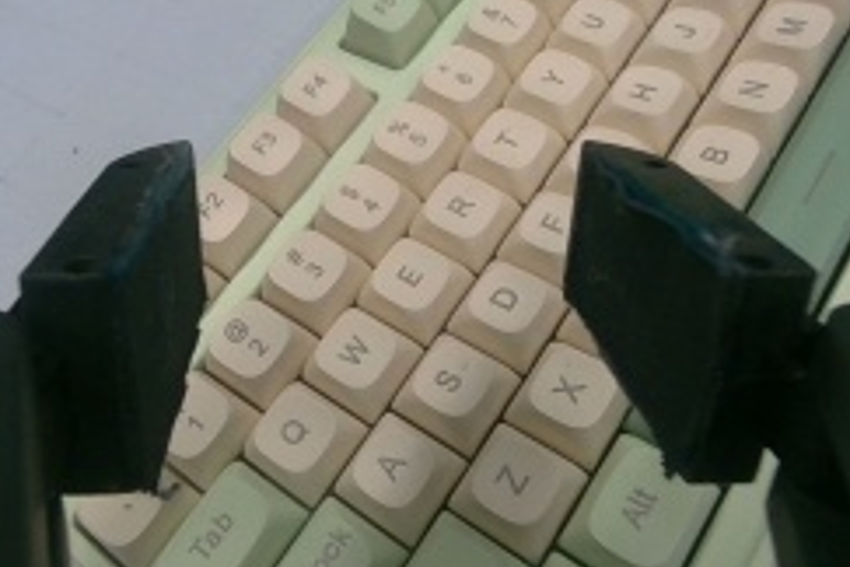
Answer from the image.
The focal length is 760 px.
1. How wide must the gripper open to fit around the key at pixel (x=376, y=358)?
Approximately 1.7 cm.
